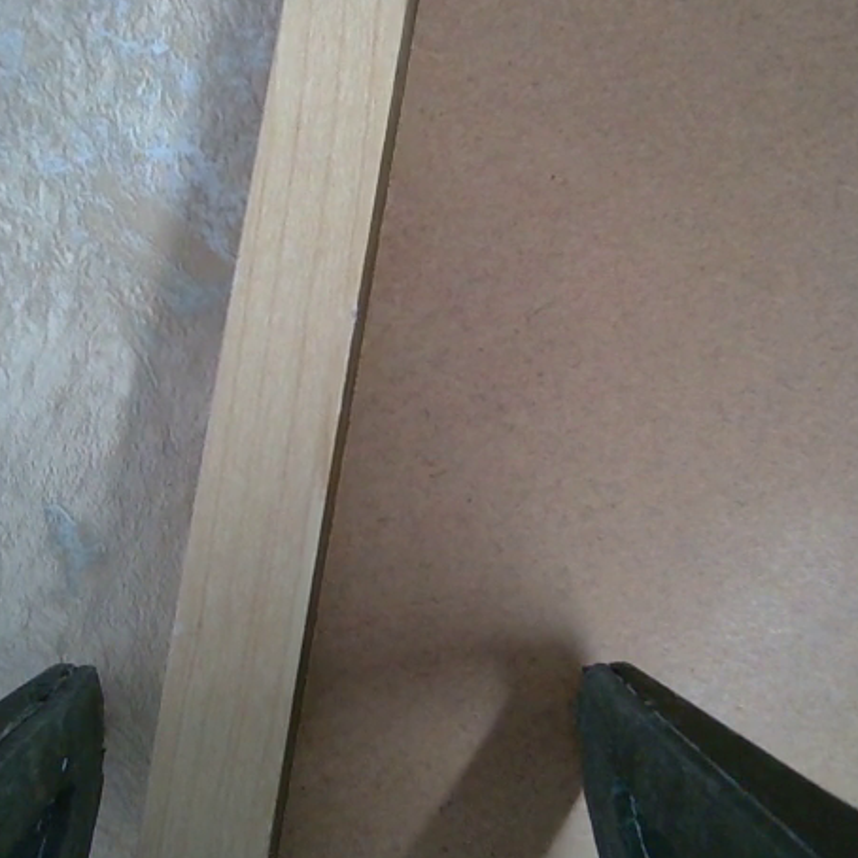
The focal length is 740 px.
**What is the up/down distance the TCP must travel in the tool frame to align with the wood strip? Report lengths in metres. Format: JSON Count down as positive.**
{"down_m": 0.004}

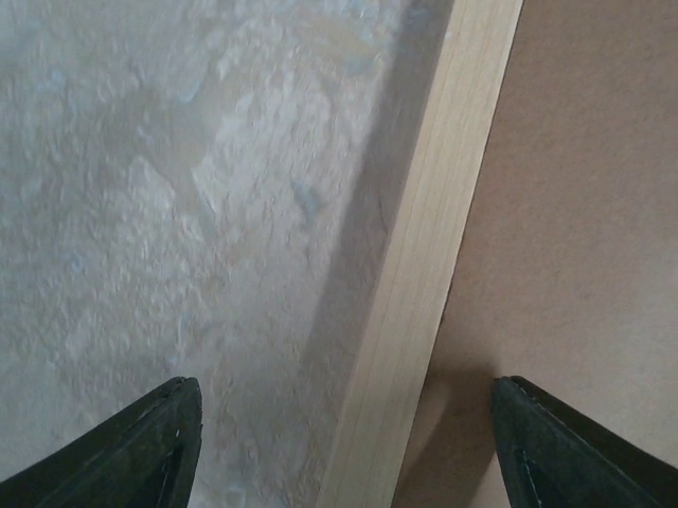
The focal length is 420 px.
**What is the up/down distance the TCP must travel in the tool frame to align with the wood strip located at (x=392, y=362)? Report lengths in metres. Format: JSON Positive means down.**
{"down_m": -0.006}

